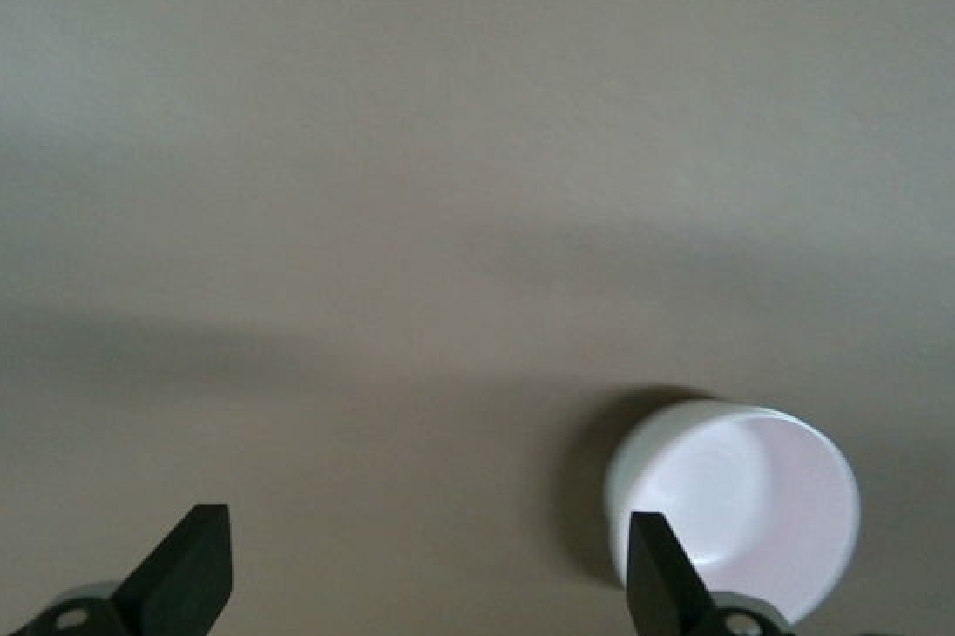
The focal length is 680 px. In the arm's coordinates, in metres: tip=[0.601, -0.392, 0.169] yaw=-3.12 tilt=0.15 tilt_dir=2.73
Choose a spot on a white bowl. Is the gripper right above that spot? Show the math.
White bowl: pixel (755, 490)
Spot straight below the gripper: (402, 368)
Error right in the picture ≈ 0.186 m
Error up in the picture ≈ -0.076 m
Picture right, in the arm's axes = (cos(yaw), sin(yaw)) = (cos(-3.12), sin(-3.12)) = (-1.000, -0.022)
Picture up, in the arm's axes = (-sin(yaw), cos(yaw)) = (0.022, -1.000)
Move = error right × picture right + error up × picture up = 0.186 × (-1.000, -0.022) + (-0.076) × (0.022, -1.000) = (-0.188, 0.072) m
New position = tip + move = (0.601, -0.392) + (-0.188, 0.072) = (0.413, -0.320) m
Distance to move = √((-0.188)² + 0.072²) = 0.201 m
Lined up (within 0.02 m)? 0.201 ≥ 0.02, so no
